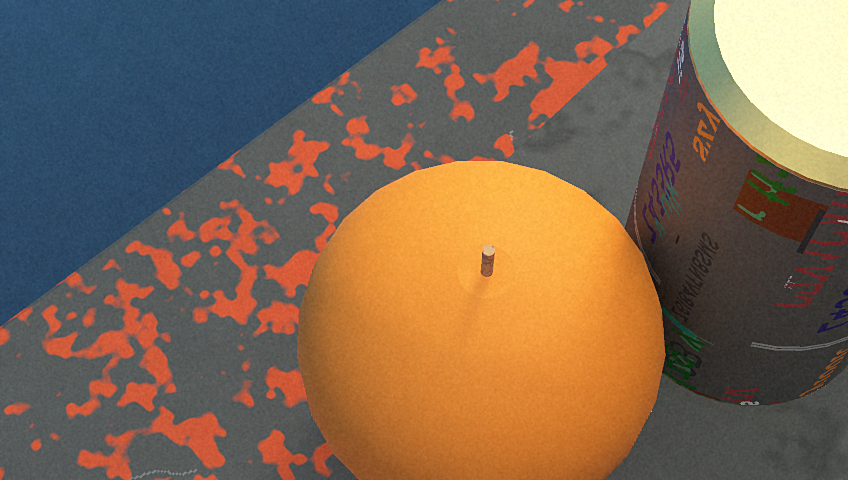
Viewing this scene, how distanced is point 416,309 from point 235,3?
0.688 meters

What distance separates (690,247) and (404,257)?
6.1cm

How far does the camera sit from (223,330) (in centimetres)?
36.7

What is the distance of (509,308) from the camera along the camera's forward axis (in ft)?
0.938

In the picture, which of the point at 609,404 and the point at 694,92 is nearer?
the point at 694,92

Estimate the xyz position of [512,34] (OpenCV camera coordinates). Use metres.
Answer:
(0.026, -0.059, 0.407)

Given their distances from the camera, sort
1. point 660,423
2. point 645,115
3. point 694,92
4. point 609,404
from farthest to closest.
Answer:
point 645,115
point 660,423
point 609,404
point 694,92

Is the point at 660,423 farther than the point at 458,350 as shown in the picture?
Yes

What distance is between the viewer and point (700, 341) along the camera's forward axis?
328 mm

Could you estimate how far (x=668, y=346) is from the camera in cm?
34.2

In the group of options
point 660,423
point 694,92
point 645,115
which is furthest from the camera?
point 645,115

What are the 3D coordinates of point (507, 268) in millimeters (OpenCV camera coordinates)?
(17, 6, 289)

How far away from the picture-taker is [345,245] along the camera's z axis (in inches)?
12.01

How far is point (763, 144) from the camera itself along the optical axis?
9.97 inches

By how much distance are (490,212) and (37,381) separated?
13.7 cm

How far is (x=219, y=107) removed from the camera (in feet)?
3.359

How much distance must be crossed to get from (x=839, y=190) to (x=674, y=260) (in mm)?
63

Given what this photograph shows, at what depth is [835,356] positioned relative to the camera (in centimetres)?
32.9

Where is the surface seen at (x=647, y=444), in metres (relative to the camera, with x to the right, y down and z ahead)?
(0.056, 0.051, 0.352)

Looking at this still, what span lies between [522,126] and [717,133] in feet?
0.444

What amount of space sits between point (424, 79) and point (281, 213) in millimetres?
58

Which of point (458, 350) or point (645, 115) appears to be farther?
point (645, 115)

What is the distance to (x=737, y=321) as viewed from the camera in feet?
1.018
